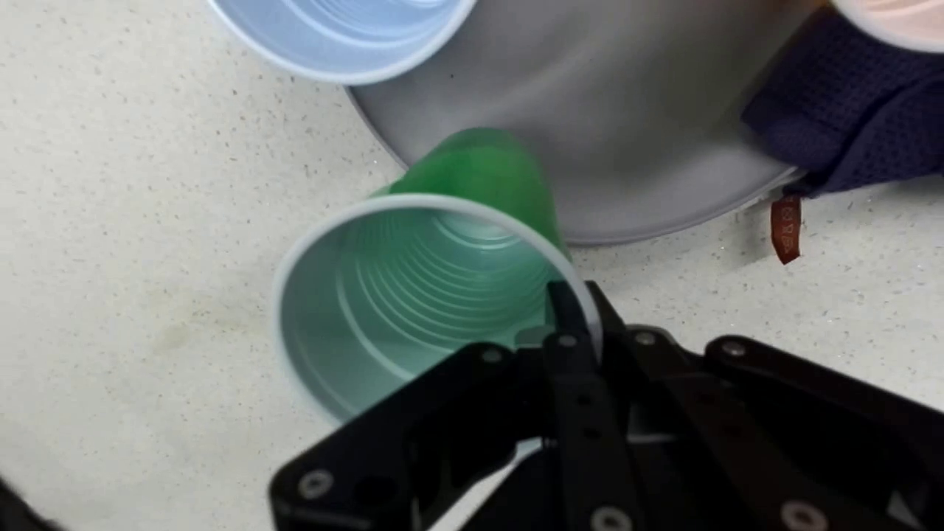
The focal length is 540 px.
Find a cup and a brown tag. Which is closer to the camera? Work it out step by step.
Cup: pixel (414, 279), depth ≈ 22.0 cm
Brown tag: pixel (785, 209), depth ≈ 26.2 cm
Depths: 22.0 < 26.2
Closer to the camera: cup
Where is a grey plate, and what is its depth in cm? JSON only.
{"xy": [614, 78], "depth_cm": 26.2}
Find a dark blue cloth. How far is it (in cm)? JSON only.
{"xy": [844, 113], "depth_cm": 24.0}
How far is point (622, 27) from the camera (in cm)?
25.2
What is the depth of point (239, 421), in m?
0.410
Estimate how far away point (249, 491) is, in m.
0.448
